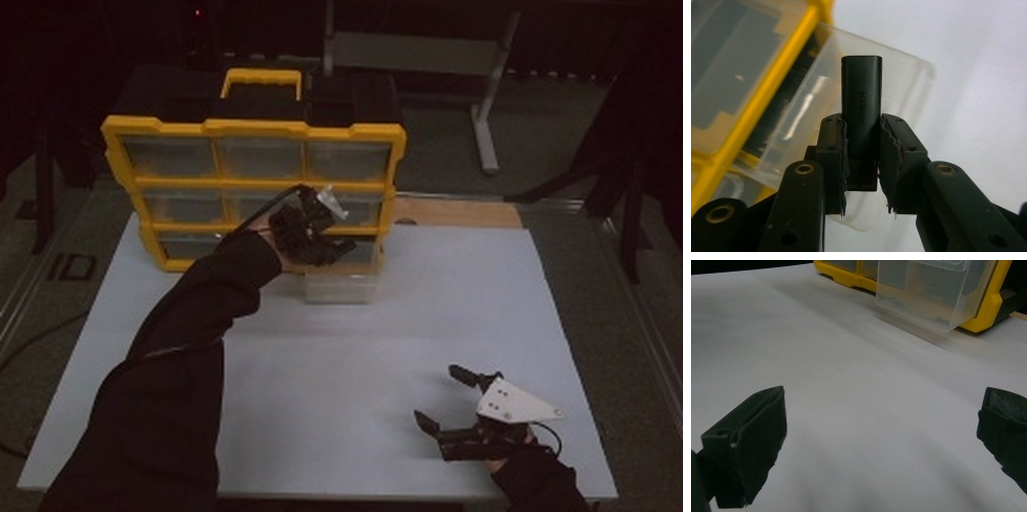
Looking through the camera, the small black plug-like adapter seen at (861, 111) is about ninety-two millimetres away.
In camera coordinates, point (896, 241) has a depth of two hundred seventeen millimetres.
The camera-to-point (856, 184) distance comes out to ninety-seven millimetres.
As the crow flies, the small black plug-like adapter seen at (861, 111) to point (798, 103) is seventy-eight millimetres.
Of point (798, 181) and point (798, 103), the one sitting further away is point (798, 103).
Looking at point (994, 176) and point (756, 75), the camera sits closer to point (756, 75).
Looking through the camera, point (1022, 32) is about two hundred seventy-nine millimetres away.
